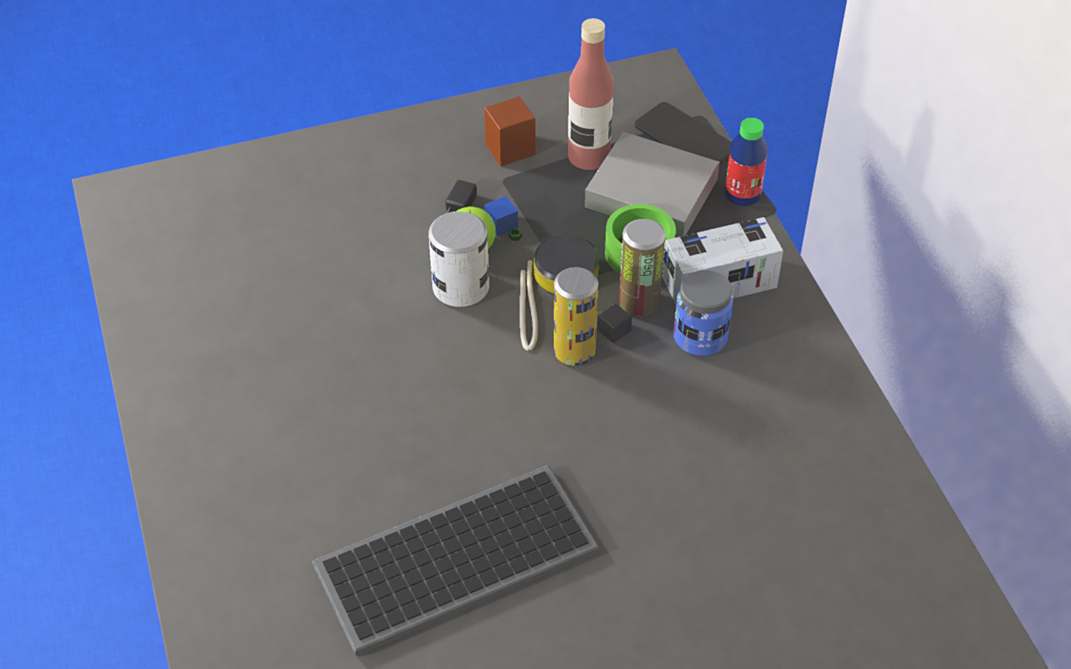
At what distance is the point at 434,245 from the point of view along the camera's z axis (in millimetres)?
1987

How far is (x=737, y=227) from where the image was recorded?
205.3cm

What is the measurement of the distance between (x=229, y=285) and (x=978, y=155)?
1037 mm

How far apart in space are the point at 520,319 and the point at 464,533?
13.38 inches

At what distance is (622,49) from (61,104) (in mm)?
1307

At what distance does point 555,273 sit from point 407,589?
19.40 inches

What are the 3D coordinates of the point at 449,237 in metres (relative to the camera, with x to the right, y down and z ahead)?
(-0.108, -0.122, 1.990)

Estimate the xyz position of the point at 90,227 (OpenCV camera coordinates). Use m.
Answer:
(-0.607, -0.146, 2.157)

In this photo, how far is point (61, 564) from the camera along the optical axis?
2.83 m

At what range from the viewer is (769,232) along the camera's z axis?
204.8 centimetres

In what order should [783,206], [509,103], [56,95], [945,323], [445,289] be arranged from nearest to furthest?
[445,289] → [509,103] → [945,323] → [783,206] → [56,95]

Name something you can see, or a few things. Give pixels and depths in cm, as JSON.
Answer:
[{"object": "can", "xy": [563, 257], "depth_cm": 206.7}, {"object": "phone", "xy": [683, 132], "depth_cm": 226.3}]

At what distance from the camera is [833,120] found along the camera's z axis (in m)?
2.62

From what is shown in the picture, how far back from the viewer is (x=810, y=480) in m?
1.88

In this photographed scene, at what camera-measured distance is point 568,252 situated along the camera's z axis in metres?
2.07

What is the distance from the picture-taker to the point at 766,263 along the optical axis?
2.04 meters

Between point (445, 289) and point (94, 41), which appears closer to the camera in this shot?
point (445, 289)

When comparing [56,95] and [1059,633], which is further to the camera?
[56,95]
